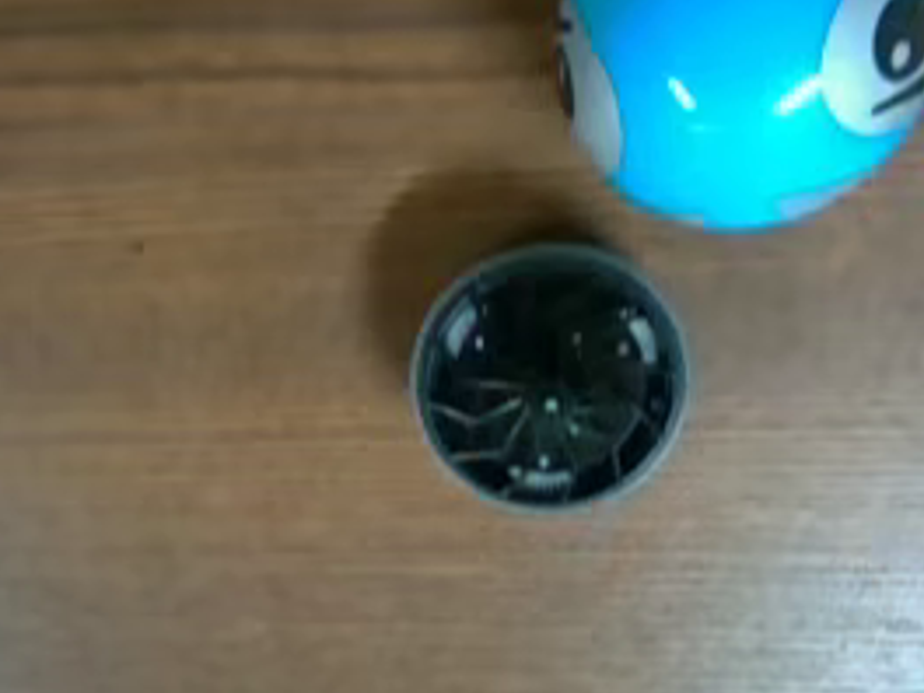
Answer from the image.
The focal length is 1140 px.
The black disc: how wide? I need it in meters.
0.051 meters.

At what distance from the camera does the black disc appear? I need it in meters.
0.211 meters.

